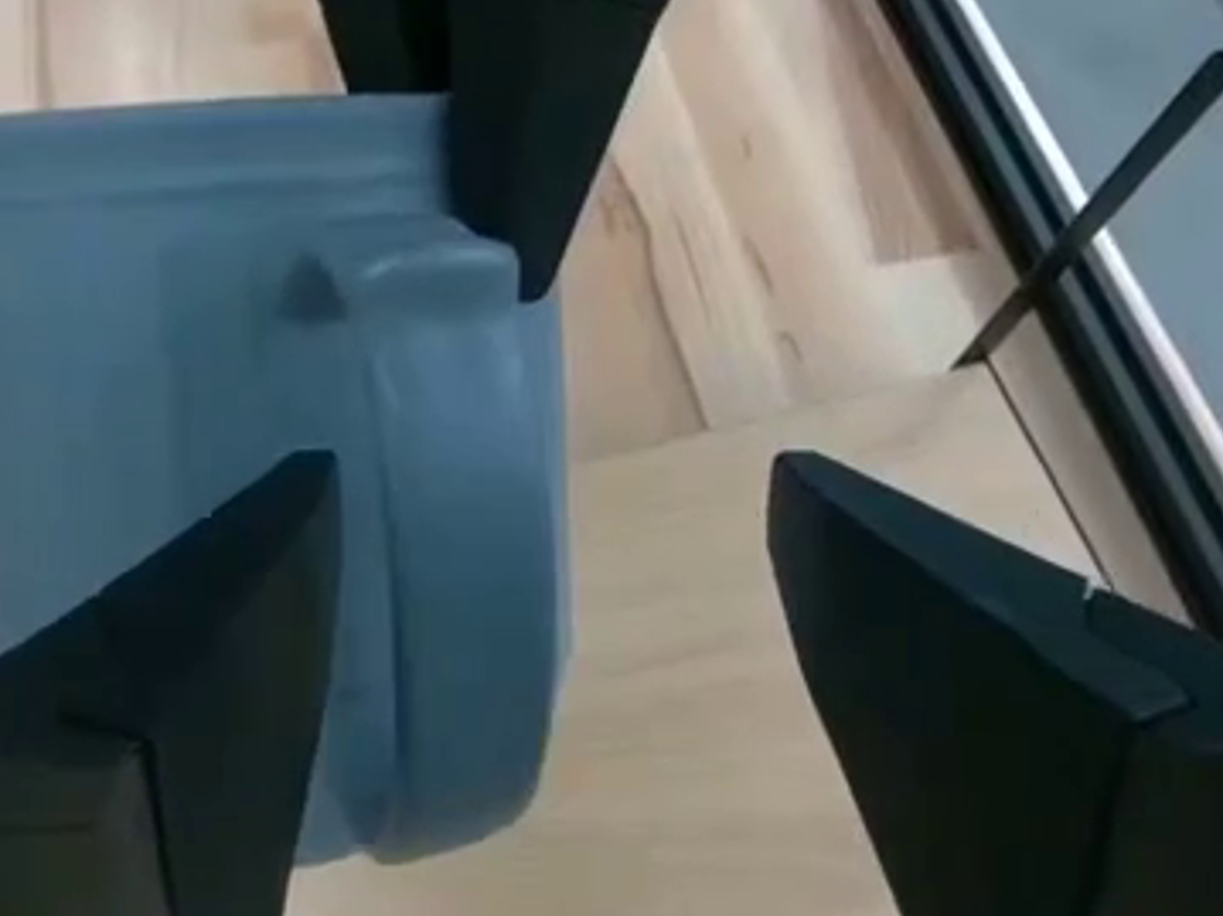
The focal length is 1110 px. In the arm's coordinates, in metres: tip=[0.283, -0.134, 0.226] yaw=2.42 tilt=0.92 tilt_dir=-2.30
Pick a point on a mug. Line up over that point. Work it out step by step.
Mug: pixel (206, 294)
Going straight down, the gripper lands at: (513, 824)
Error right in the picture ~ -0.038 m
Error up in the picture ~ 0.017 m
Picture right, in the arm's axes = (cos(yaw), sin(yaw)) = (cos(2.42), sin(2.42)) = (-0.751, 0.661)
Picture up, in the arm's axes = (-sin(yaw), cos(yaw)) = (-0.661, -0.751)
Move = error right * picture right + error up * picture up = -0.038 * (-0.751, 0.661) + 0.017 * (-0.661, -0.751) = (0.017, -0.038) m
New position = tip + move = (0.283, -0.134) + (0.017, -0.038) = (0.300, -0.172) m
Length of the move = sqrt(0.017**2 + (-0.038)**2) = 0.042 m
Lined up before moving (within 0.02 m)? 0.042 >= 0.02, so no
